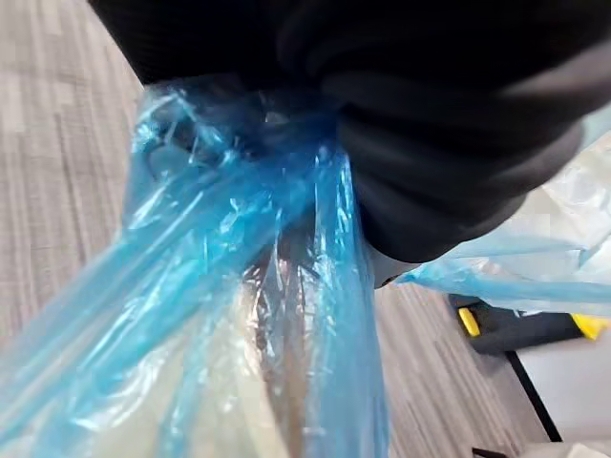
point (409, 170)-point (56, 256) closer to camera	point (409, 170)
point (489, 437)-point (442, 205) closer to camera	point (442, 205)
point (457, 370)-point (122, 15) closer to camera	point (122, 15)
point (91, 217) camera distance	626 millimetres
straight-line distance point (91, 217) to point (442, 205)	751 millimetres
